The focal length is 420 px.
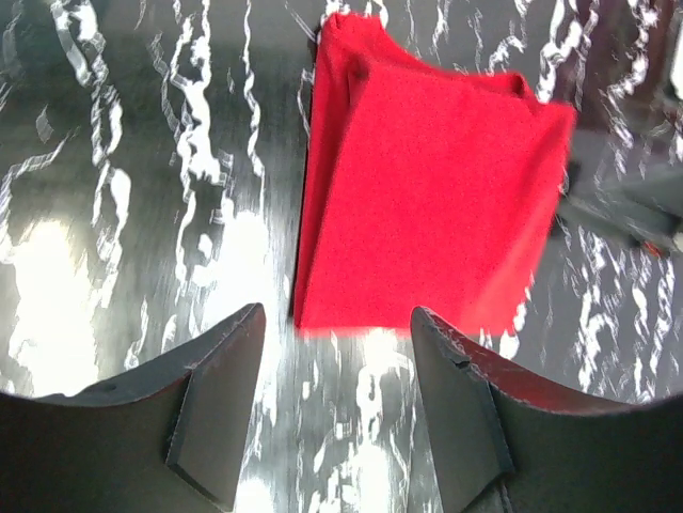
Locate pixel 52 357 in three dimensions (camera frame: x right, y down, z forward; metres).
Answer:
(-0.193, 0.064, 0.273)

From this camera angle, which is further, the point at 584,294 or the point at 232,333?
the point at 584,294

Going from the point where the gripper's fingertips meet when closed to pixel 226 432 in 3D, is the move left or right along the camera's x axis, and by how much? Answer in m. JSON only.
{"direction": "left", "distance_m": 0.027}

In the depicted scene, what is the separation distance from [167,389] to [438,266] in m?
0.29

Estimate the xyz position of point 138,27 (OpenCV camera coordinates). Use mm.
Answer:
(-128, -145, 256)

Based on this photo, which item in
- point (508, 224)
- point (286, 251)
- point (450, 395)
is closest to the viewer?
point (450, 395)

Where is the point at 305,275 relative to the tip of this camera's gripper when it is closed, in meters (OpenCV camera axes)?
(-0.027, -0.008, 0.177)

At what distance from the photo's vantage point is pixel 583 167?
0.44 m

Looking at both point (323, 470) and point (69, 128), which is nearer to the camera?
point (69, 128)

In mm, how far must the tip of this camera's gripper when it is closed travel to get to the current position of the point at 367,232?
173

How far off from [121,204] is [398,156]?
195 millimetres

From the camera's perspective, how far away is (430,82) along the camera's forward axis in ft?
0.99

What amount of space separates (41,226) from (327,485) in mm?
317

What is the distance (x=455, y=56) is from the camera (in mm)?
351

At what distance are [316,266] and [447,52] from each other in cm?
21.2

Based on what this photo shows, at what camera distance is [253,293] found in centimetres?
32.0

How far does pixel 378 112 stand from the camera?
11.54 inches

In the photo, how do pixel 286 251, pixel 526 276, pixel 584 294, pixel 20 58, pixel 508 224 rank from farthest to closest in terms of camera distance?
pixel 584 294 > pixel 526 276 > pixel 508 224 > pixel 286 251 > pixel 20 58

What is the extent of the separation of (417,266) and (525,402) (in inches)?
10.89

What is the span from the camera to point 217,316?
1.026ft

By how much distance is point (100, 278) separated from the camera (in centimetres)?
27.5

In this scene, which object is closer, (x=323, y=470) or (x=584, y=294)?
(x=323, y=470)

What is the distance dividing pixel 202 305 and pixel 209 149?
0.368ft

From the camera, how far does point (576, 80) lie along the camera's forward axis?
0.41 m

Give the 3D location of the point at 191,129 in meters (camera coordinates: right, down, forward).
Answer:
(-0.102, -0.088, 0.280)

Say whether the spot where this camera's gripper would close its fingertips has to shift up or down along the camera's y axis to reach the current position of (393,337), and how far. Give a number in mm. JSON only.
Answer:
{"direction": "down", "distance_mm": 51}

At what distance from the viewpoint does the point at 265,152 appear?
0.993 feet
